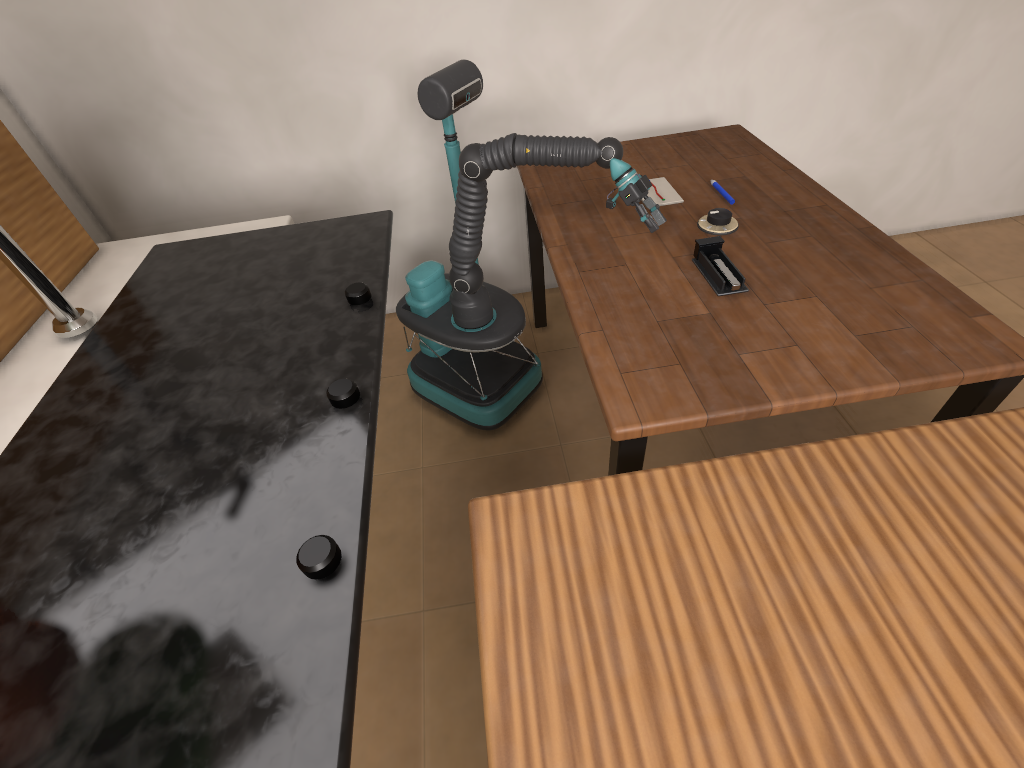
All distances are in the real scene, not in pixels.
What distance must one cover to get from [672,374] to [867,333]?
0.446 metres

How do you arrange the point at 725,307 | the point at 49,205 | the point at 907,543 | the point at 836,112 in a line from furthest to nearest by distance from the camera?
the point at 836,112 > the point at 49,205 > the point at 725,307 > the point at 907,543

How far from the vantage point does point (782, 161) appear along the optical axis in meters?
1.701

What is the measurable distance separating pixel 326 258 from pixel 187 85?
3.953 ft

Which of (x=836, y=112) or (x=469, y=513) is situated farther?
(x=836, y=112)

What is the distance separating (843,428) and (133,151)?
117.33 inches

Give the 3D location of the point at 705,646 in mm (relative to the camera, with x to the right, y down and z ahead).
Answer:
(289, 393, 746)

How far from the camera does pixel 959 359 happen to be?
3.323ft

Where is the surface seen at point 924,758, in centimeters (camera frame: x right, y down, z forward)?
(52.5, 47.6, 63.4)

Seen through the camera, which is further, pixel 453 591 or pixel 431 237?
pixel 431 237

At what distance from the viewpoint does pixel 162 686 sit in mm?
611

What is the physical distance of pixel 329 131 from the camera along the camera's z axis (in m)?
2.026

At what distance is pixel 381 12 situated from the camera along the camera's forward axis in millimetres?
1778

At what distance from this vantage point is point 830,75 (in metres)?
2.127

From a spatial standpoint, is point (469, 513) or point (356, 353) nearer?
point (469, 513)

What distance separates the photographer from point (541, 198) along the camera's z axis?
1.675m

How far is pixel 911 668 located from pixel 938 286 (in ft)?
2.966

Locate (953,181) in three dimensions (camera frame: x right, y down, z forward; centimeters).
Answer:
(227.5, -104.4, 257.0)

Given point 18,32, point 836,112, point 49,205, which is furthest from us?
point 836,112

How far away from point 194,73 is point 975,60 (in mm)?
3203

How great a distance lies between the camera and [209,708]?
0.589 m

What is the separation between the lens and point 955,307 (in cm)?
112.0

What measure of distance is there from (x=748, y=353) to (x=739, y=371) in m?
0.063
